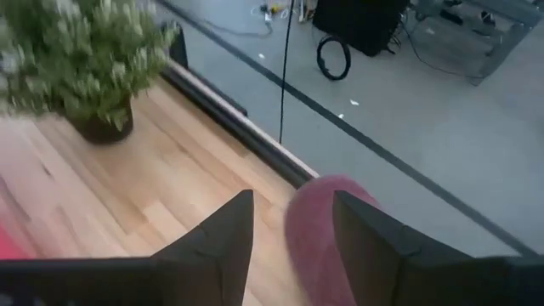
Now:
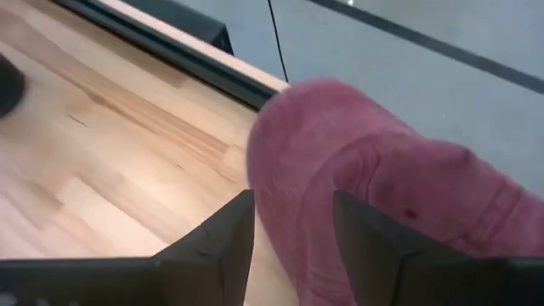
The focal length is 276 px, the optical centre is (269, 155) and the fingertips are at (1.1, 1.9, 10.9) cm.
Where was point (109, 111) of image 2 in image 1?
[189, 159]
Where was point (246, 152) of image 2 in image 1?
[285, 212]
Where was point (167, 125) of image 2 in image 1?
[230, 180]
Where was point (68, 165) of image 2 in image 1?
[154, 190]
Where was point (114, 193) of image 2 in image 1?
[184, 216]
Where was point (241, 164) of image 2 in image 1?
[280, 219]
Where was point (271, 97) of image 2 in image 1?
[309, 180]
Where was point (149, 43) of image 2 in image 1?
[227, 121]
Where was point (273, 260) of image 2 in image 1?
[300, 293]
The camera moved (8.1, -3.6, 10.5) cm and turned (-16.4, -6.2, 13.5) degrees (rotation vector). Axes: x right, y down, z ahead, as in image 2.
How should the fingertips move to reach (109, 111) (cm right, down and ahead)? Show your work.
Same point in image 1: (189, 159)
Lens distortion: small
Without the rotation = (189, 159) rotated by (16.4, 6.2, -13.5) degrees = (212, 95)
Shift in x = 212 - 109 = 103 px
Pixels from centre = 212 - 269 = -57 px
Depth = (focal length * move right - pixels from centre * move ahead) / shift = (276 * 8.1 - (-57) * 10.5) / 103 = (2235.6 - (-598.5)) / 103 = 2834.1 / 103 = 27.5 cm
Right of the camera ≈ -16.1 cm
Down from the camera ≈ -4.4 cm
Offset = (right, down, depth) - fingertips = (-16.1, -4.4, 27.5) - (1.1, 1.9, 10.9) = (-17.2, -6.3, 16.6) cm
Would the fingertips close on that exact spot? no
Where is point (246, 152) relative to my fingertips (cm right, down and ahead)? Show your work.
Same point in image 1: (285, 212)
Lens distortion: small
Without the rotation = (285, 212) rotated by (16.4, 6.2, -13.5) degrees = (318, 124)
Shift in x = 318 - 246 = 72 px
Pixels from centre = 318 - 269 = 49 px
Depth = (focal length * move right - pixels from centre * move ahead) / shift = (276 * 8.1 - 49 * 10.5) / 72 = (2235.6 - 514.5) / 72 = 1721.1 / 72 = 23.9 cm
Right of the camera = (x - centre x) * depth / focal length = (246 - 269) * 23.9 / 276 = -2.0 cm
Down from the camera = (y - centre y) * depth / focal length = (152 - 155) * 23.9 / 276 = -0.3 cm
Offset = (right, down, depth) - fingertips = (-2.0, -0.3, 23.9) - (1.1, 1.9, 10.9) = (-3.1, -2.2, 13.0) cm
Would the fingertips close on that exact spot? no
